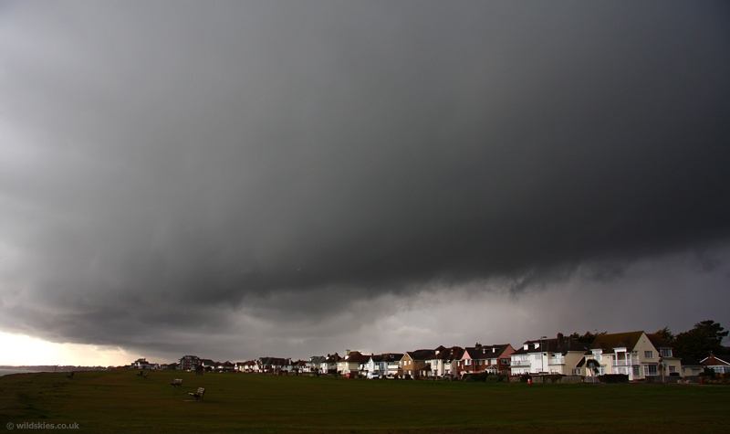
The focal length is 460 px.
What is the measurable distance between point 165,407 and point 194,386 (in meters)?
39.8

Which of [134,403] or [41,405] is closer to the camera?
[41,405]

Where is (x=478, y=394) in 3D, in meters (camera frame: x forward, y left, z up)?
(57.22, -14.17, -22.08)

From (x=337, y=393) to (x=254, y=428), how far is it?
1514 inches

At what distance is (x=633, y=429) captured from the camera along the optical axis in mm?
22031

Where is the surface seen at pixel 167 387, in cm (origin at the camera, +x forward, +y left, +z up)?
(6172, 2658, -2296)

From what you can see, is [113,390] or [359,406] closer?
[359,406]

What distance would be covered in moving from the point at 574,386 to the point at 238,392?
49.6m

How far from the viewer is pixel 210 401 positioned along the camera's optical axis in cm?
4022

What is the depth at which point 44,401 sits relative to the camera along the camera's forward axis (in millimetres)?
32719

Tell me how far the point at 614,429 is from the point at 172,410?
26.3 m

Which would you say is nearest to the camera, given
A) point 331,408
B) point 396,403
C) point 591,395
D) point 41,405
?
point 41,405

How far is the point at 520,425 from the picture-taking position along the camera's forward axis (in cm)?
2405

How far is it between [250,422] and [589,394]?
145 feet

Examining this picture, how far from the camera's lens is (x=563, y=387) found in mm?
68562

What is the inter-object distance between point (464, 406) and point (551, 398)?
14.0m

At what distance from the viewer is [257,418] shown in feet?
90.9

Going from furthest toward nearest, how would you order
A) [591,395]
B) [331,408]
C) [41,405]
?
1. [591,395]
2. [331,408]
3. [41,405]

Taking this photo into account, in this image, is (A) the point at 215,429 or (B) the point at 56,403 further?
(B) the point at 56,403

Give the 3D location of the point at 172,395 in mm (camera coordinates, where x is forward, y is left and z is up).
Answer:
(46969, 19668, -18220)

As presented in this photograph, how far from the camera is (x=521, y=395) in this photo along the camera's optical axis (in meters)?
54.3

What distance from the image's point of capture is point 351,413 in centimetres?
3186

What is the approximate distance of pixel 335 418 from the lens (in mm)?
28562
